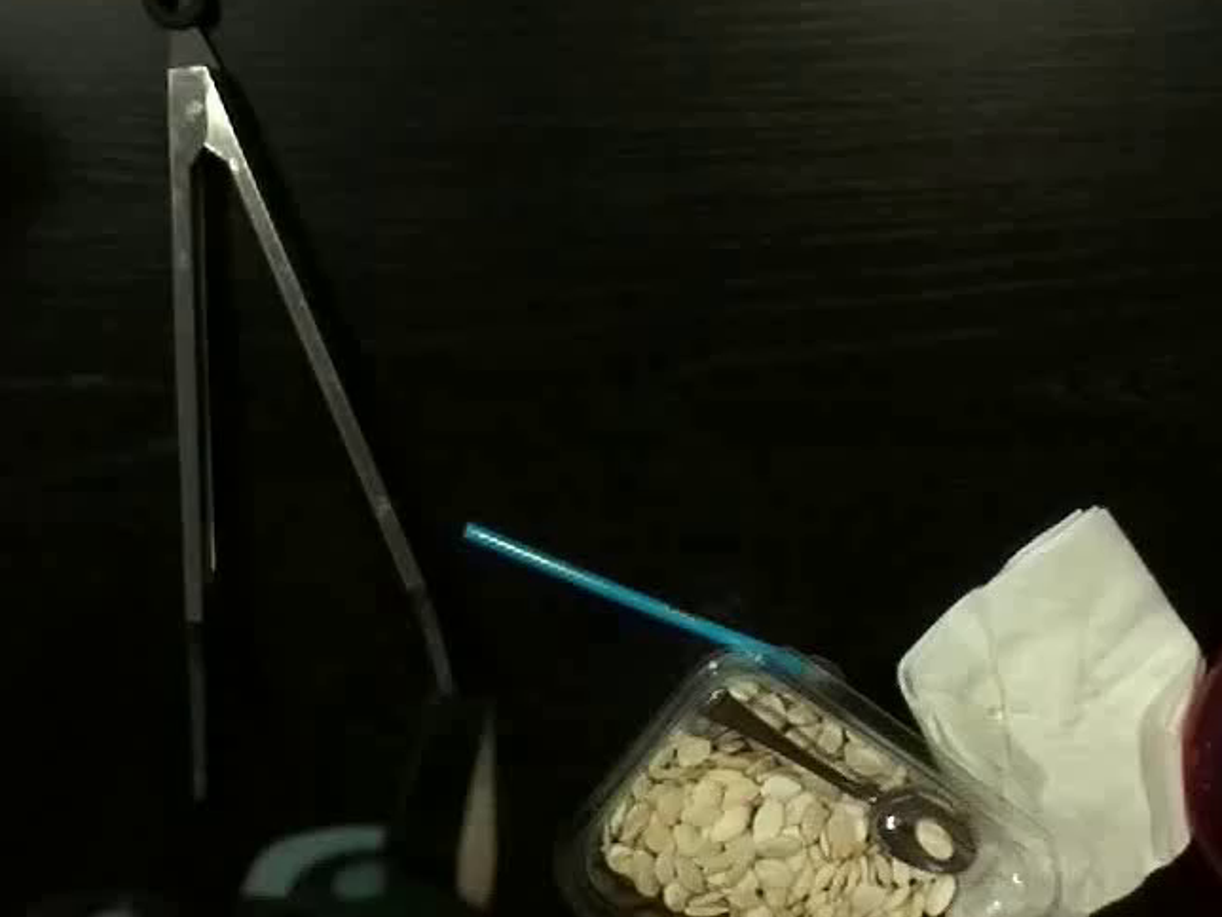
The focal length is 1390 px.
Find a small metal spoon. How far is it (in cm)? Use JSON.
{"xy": [904, 809], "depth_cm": 60.4}
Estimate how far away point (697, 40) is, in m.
0.524
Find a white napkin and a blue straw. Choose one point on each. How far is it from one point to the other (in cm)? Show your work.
White napkin: pixel (1048, 671), depth ~ 59.7 cm
Blue straw: pixel (482, 538), depth ~ 58.8 cm
Gap in the image plane ~ 24.8 cm
Depth gap = 59.7 - 58.8 = 0.9 cm
Straight-line distance = sqrt(gap in the image plane**2 + depth gap**2) = sqrt(24.8**2 + 0.9**2) = 24.8 cm
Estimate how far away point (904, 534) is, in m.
0.586
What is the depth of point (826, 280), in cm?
55.2
